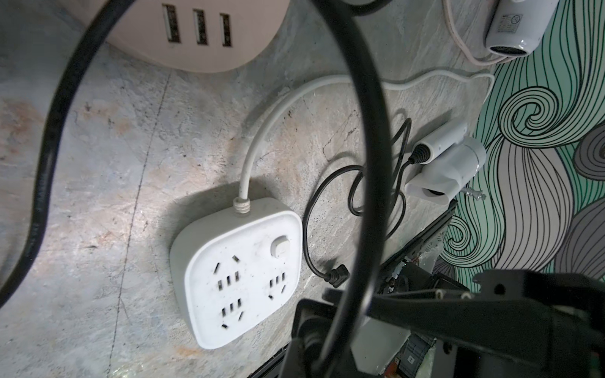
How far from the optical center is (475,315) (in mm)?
88

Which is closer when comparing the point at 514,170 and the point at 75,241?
the point at 75,241

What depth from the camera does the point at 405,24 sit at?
26.1 cm

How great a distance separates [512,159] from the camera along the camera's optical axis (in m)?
0.559

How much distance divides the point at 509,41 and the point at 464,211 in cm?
41.6

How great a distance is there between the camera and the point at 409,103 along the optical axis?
31.9cm

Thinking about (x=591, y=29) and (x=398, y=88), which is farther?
(x=591, y=29)

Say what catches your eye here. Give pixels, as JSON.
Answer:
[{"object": "black cord", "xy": [370, 129]}]

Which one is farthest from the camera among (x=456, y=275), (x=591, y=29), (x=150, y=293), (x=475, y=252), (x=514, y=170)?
(x=456, y=275)

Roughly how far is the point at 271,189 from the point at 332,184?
0.263ft

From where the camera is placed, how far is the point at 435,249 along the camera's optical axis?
668mm

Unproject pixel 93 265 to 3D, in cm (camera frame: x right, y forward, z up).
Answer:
(-11.6, 14.9, -4.1)

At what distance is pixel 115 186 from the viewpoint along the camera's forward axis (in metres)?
0.143

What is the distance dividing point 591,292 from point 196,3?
0.191 m

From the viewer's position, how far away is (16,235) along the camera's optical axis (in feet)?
0.408

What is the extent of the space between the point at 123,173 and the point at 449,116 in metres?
0.456

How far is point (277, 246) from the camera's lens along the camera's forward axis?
0.640 feet

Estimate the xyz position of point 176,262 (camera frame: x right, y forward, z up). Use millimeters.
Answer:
(-79, 165, -44)
